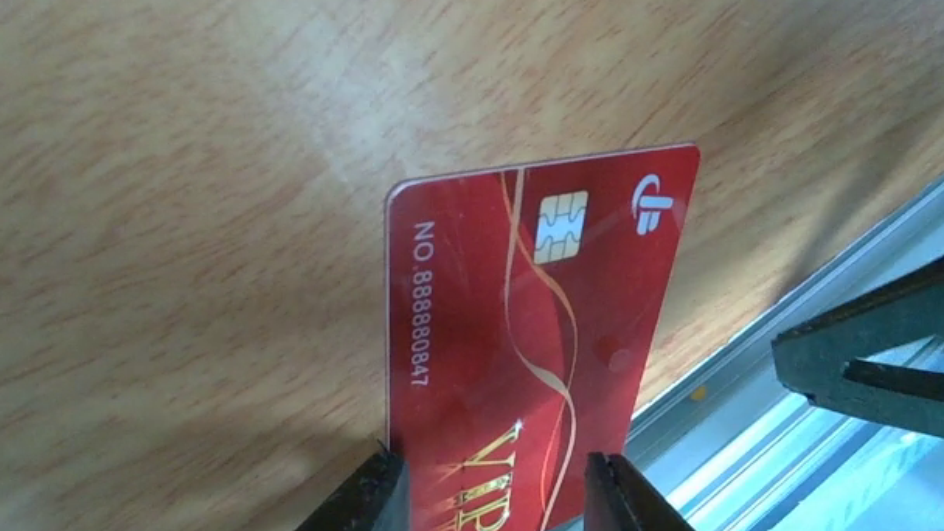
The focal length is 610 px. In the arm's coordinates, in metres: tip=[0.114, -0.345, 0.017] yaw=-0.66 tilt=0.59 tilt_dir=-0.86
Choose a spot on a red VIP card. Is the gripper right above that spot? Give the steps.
Red VIP card: pixel (530, 270)
Where the gripper would land: (466, 447)
Gap right in the picture ≈ 0.012 m
Gap up in the picture ≈ 0.032 m
Picture right, in the arm's axes = (cos(yaw), sin(yaw)) = (cos(-0.66), sin(-0.66)) = (0.790, -0.613)
Picture up, in the arm's axes = (-sin(yaw), cos(yaw)) = (0.613, 0.790)
Move = gap right × picture right + gap up × picture up = 0.012 × (0.790, -0.613) + 0.032 × (0.613, 0.790) = (0.029, 0.018) m
Target = tip + move = (0.114, -0.345) + (0.029, 0.018) = (0.143, -0.327) m
Distance to move = √(0.029² + 0.018²) = 0.034 m
Lined up (within 0.02 m)? 0.034 ≥ 0.02, so no
